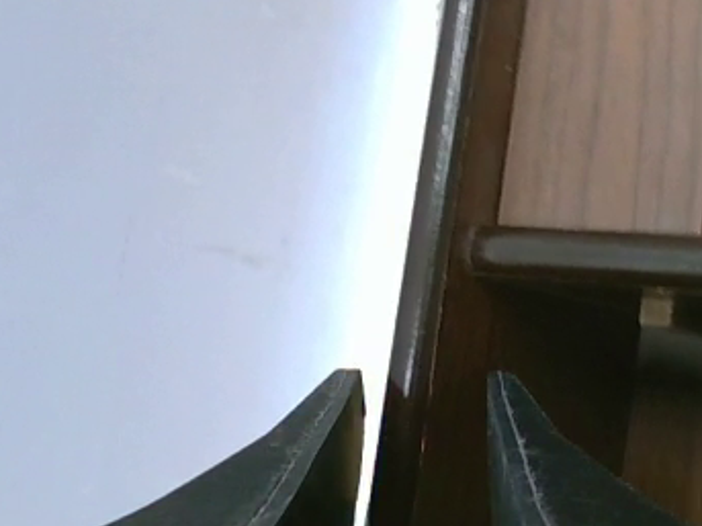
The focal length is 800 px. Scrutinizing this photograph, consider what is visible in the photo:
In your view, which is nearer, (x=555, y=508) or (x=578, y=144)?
(x=555, y=508)

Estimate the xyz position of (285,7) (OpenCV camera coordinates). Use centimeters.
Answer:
(-2.5, -10.0, 32.2)

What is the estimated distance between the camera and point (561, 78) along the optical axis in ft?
0.459

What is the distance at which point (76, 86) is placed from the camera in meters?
0.270

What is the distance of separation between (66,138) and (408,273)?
17.0cm

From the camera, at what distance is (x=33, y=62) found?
10.23 inches

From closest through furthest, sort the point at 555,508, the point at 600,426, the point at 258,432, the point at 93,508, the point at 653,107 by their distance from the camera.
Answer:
the point at 555,508, the point at 653,107, the point at 600,426, the point at 93,508, the point at 258,432

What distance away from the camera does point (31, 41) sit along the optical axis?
25.9cm

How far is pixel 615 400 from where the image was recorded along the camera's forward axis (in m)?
0.167

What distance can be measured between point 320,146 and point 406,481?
22.4cm

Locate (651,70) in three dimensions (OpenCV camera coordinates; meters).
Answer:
(0.050, -0.032, 0.129)

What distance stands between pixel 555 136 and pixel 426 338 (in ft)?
0.139

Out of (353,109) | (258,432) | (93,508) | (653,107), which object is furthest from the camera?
(353,109)

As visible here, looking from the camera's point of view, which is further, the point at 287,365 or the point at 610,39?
the point at 287,365

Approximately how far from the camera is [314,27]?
332 mm

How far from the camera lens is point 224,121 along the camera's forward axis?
0.308 metres

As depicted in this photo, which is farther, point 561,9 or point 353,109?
point 353,109

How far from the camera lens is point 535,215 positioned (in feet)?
0.452

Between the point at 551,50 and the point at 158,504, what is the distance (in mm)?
101

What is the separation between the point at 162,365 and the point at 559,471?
0.224 meters

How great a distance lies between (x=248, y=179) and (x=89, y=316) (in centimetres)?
7.9

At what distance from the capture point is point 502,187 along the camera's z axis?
14.3 cm

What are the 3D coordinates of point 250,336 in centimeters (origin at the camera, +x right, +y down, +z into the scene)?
(-3.8, 2.9, 32.1)
